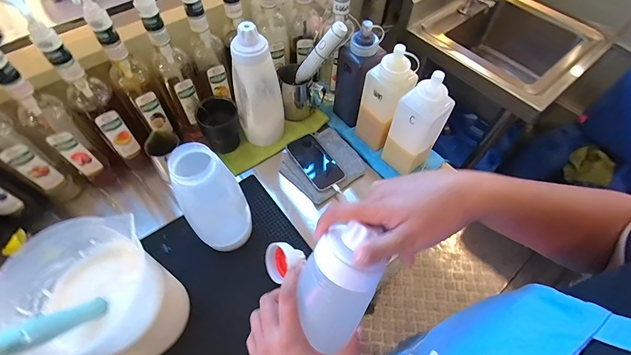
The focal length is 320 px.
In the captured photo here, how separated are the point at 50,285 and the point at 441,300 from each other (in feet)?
4.38

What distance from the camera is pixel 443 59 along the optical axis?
97.6cm

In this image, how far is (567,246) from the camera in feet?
1.01

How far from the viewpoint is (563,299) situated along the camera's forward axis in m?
0.21

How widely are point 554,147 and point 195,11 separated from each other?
56.51 inches

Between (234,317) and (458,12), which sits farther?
(458,12)

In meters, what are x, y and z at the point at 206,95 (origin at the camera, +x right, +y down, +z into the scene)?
(-0.235, -0.177, 0.682)

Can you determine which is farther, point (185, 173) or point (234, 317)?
point (234, 317)

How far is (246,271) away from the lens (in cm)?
65.1

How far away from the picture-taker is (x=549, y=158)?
1315mm

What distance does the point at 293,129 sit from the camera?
0.77 metres

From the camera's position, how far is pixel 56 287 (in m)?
0.43

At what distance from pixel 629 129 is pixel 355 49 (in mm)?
1206

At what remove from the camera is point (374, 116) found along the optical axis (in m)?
0.67

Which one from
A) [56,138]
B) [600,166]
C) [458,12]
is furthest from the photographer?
[600,166]

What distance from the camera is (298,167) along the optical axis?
2.285 ft

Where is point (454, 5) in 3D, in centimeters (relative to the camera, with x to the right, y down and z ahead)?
(47.4, -58.4, 107.2)

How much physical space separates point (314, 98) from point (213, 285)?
48.9 centimetres

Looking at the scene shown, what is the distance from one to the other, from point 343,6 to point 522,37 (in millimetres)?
912

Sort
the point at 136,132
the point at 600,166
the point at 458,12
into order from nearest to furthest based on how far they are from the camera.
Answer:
the point at 136,132 < the point at 458,12 < the point at 600,166

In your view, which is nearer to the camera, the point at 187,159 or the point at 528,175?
the point at 187,159

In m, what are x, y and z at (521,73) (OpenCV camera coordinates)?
(0.808, -0.407, 1.236)

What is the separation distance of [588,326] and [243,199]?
49.2 centimetres
